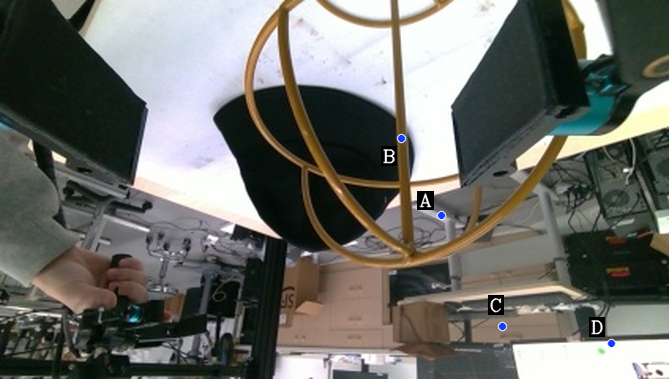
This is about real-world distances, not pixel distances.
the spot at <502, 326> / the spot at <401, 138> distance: 236 centimetres
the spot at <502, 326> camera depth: 212 centimetres
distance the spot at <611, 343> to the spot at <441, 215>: 103 centimetres
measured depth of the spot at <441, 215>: 218 centimetres
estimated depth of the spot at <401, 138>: 17 centimetres
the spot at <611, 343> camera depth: 137 centimetres
